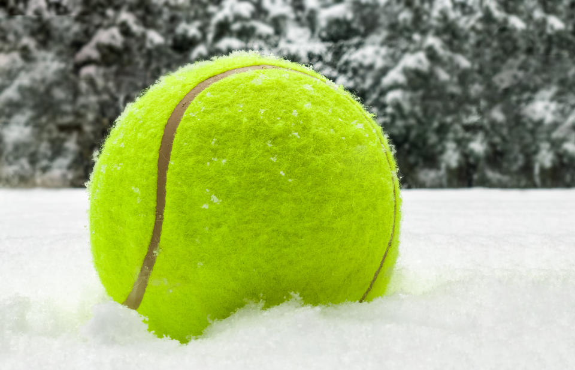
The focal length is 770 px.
Estimate depth: the tennis ball at (243, 196).
a: 0.160 metres
b: 0.242 metres
c: 0.106 metres
a
Please report the distance between the lens and the surface at (163, 187).
a: 0.163 metres
b: 0.285 metres
a
Distance of the surface at (287, 125) from the lens?
a: 0.166 metres
b: 0.323 metres
a
